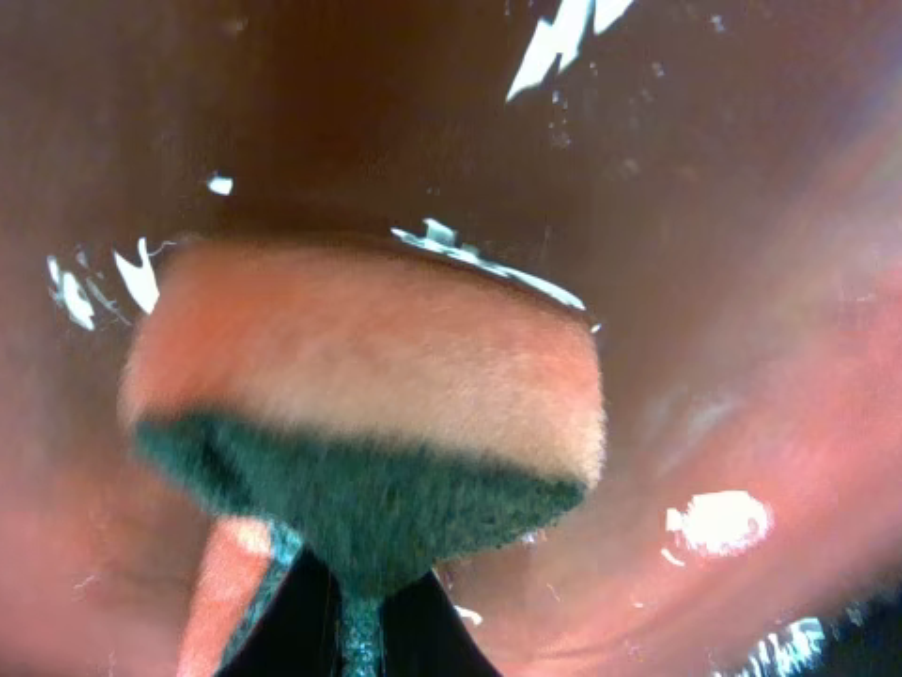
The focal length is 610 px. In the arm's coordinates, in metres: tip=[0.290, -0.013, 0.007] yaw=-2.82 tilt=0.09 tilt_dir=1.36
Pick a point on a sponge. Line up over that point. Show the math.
Sponge: at (357, 377)
Going straight down, the gripper lands at: (359, 507)
Gap right in the image: about 0.000 m
Gap up in the image: about 0.031 m
Image right, in the arm's axes = (cos(yaw), sin(yaw)) = (cos(-2.82), sin(-2.82)) = (-0.949, -0.316)
Image up, in the arm's axes = (-sin(yaw), cos(yaw)) = (0.316, -0.949)
Move = gap right * image right + gap up * image up = 0.000 * (-0.949, -0.316) + 0.031 * (0.316, -0.949) = (0.010, -0.029) m
Goal = tip + move = (0.290, -0.013) + (0.010, -0.029) = (0.300, -0.042) m
Length of the move = sqrt(0.010^2 + (-0.029)^2) = 0.031 m
Lined up before moving (within 0.02 m)? 0.031 >= 0.02, so no
